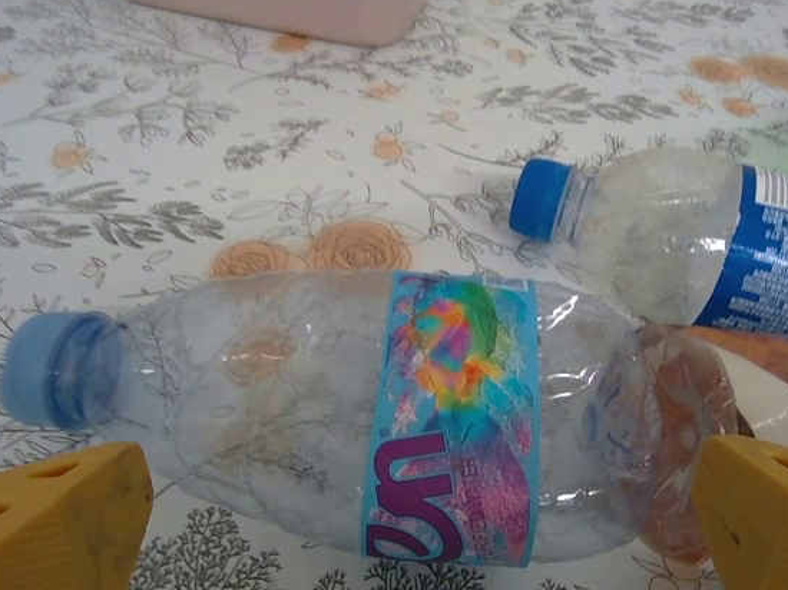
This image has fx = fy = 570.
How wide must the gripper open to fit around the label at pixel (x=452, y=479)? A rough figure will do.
4 cm.

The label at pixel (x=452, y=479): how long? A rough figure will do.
7 cm.

